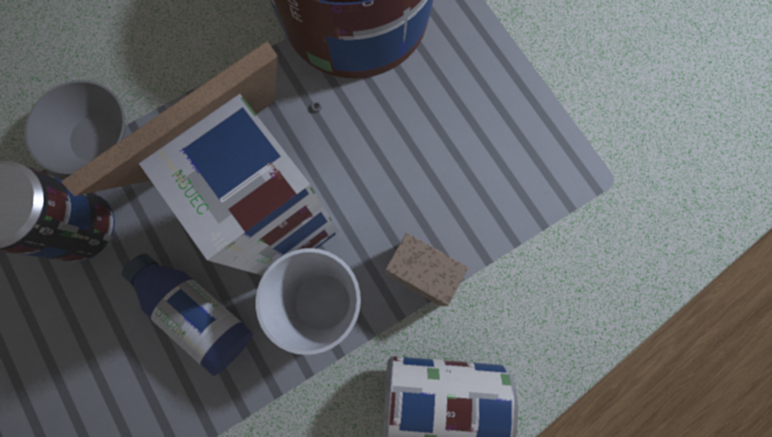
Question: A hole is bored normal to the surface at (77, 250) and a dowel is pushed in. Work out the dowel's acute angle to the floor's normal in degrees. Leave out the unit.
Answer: 90

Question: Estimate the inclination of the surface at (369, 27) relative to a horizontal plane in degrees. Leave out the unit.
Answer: 89

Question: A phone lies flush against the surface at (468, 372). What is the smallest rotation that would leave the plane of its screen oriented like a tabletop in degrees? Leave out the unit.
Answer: 56

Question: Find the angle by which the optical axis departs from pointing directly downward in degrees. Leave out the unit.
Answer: 11

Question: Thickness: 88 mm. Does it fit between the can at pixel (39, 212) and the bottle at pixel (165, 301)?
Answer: no

